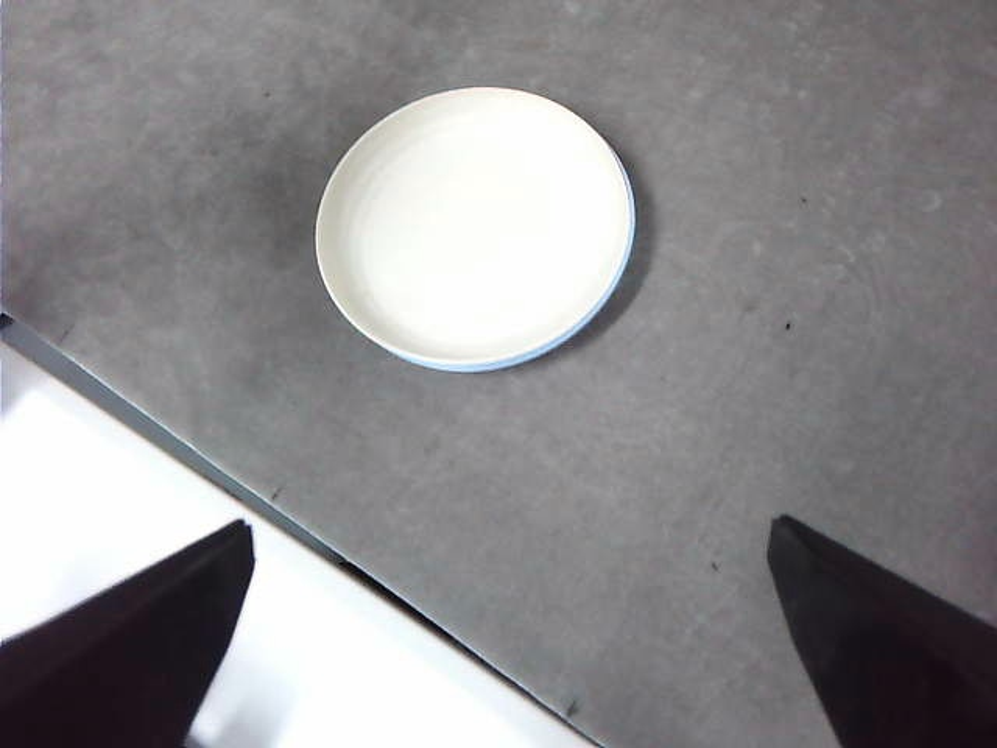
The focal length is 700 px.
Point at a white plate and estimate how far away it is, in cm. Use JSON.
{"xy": [475, 222], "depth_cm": 47.4}
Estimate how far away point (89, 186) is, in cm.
56.0
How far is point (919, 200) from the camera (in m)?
0.43
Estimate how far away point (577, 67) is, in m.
0.51
